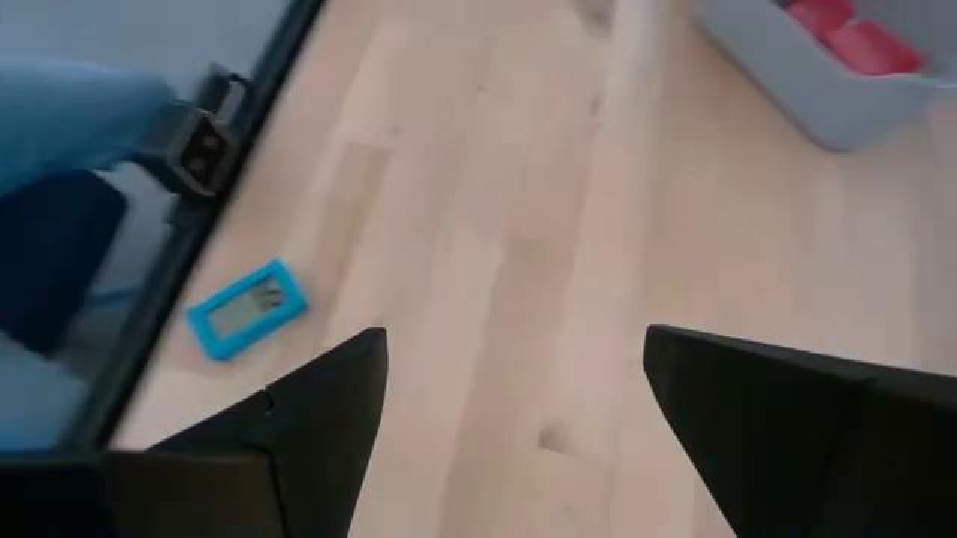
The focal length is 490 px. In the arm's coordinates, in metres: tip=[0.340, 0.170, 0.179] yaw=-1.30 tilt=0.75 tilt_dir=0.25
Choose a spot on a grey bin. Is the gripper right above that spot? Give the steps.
Grey bin: pixel (845, 106)
Spot straight below the gripper: (488, 424)
Offset right in the image ≈ 0.252 m
Offset up in the image ≈ 0.211 m
Image right, in the arm's axes = (cos(yaw), sin(yaw)) = (cos(-1.30), sin(-1.30)) = (0.267, -0.964)
Image up, in the arm's axes = (-sin(yaw), cos(yaw)) = (0.964, 0.267)
Move = offset right · image right + offset up · image up = 0.252 · (0.267, -0.964) + 0.211 · (0.964, 0.267) = (0.271, -0.187) m
New position = tip + move = (0.340, 0.170) + (0.271, -0.187) = (0.611, -0.017) m
Distance to move = √(0.271² + (-0.187)²) = 0.329 m
Lined up (within 0.02 m)? 0.329 ≥ 0.02, so no
